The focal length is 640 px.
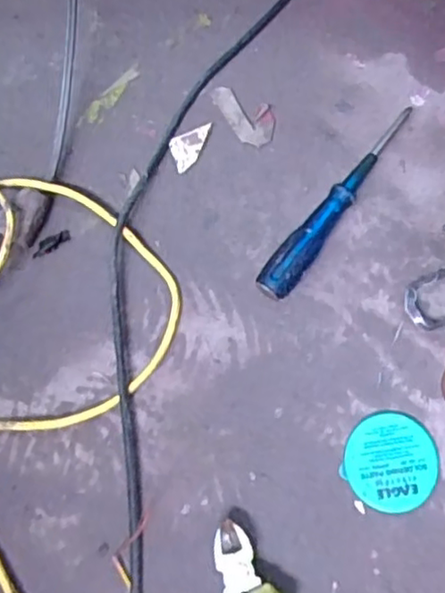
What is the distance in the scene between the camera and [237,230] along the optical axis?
507mm

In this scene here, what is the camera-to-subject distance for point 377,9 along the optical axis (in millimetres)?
548

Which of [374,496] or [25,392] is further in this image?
[25,392]

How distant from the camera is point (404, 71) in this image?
1.719 feet

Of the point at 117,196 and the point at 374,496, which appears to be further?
the point at 117,196

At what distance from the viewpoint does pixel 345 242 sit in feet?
1.62

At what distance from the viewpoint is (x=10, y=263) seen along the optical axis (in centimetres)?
52.4

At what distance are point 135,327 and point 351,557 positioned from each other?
22.1 centimetres

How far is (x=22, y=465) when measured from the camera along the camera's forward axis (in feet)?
1.60

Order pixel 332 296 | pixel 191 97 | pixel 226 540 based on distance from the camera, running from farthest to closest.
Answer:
pixel 191 97
pixel 332 296
pixel 226 540

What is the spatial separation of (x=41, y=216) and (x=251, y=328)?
191mm

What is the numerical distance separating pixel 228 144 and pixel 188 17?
0.444ft

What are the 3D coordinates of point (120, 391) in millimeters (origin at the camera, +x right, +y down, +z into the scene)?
(-73, 67, 486)

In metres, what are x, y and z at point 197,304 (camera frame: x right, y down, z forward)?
(-0.018, 0.005, 0.500)

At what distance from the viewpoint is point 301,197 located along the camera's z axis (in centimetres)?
50.7

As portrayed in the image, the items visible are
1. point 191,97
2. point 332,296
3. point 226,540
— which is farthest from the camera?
point 191,97

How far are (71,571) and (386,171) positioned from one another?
0.37 metres

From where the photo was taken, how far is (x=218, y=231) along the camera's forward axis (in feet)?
1.68

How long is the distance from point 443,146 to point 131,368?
0.30m

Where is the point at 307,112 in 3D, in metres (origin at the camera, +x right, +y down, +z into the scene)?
(0.072, -0.157, 0.526)

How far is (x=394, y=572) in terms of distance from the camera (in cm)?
43.7

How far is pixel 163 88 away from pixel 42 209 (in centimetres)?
14.7
